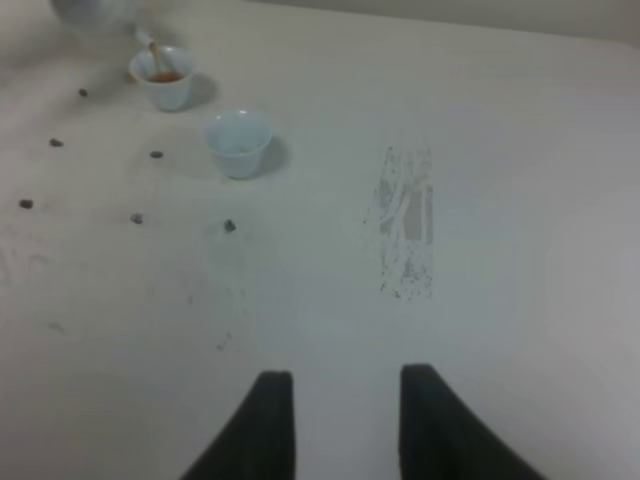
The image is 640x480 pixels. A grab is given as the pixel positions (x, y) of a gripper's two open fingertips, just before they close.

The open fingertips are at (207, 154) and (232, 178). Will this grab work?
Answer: No

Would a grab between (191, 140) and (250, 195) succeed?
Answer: Yes

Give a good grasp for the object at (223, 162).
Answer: [[192, 159], [284, 150]]

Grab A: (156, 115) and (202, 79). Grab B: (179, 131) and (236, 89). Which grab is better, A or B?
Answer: A

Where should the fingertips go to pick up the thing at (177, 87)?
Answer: [[125, 95], [208, 82]]

